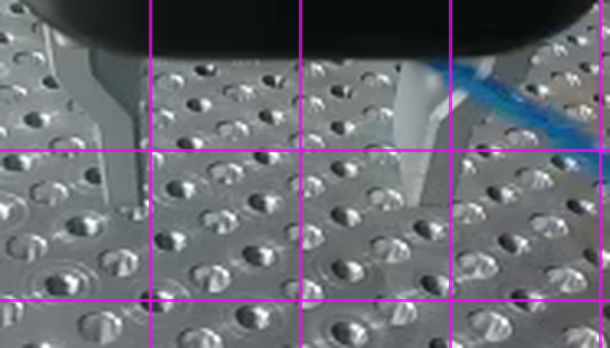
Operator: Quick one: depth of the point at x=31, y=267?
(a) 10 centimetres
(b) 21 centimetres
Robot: b
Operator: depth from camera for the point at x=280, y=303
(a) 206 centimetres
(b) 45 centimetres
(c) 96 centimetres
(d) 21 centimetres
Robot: d
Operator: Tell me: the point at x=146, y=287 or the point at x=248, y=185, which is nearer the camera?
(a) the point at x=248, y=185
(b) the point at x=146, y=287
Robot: b
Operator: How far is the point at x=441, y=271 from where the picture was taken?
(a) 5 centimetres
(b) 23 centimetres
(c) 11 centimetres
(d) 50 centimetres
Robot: b
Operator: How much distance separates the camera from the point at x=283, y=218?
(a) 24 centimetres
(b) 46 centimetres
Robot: a
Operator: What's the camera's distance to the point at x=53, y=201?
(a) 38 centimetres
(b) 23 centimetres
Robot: b
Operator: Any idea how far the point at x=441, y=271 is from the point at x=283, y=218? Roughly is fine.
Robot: 4 centimetres
